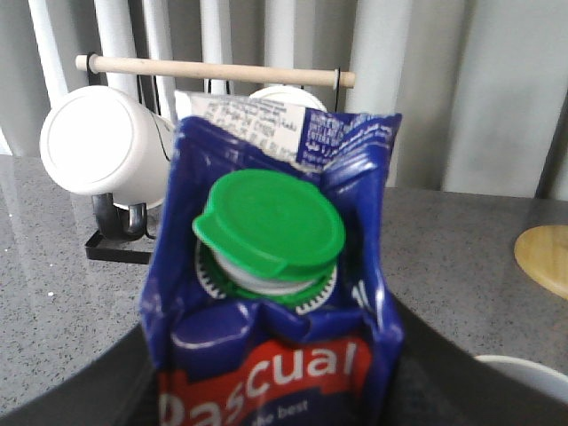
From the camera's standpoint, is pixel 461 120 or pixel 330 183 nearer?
pixel 330 183

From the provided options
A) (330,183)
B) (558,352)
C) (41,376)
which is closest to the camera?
(330,183)

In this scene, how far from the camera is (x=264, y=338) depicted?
0.260 ft

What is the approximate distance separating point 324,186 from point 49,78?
0.562 meters

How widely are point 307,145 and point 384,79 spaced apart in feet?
1.413

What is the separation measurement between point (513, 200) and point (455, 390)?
53.8cm

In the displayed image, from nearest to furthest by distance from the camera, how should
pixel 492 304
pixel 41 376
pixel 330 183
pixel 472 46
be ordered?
pixel 330 183 → pixel 41 376 → pixel 492 304 → pixel 472 46

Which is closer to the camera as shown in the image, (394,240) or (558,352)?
(558,352)

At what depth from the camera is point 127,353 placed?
2.99 inches

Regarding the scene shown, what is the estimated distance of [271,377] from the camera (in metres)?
0.082

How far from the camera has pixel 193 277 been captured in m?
0.081

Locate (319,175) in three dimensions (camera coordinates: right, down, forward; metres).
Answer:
(0.008, -0.004, 0.102)

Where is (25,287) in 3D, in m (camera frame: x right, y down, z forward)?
(-0.223, 0.081, 0.377)

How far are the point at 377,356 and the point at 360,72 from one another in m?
0.469

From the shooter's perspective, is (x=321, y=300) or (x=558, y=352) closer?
(x=321, y=300)

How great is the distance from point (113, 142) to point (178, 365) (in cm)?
27.8

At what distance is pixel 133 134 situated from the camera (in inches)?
12.58

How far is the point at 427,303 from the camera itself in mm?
373

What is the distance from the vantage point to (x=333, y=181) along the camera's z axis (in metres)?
0.099

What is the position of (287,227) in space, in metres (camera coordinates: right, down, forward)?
(0.001, 0.007, 0.084)

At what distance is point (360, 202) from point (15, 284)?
0.390m

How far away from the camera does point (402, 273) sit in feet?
1.337

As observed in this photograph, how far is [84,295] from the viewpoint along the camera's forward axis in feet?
1.217
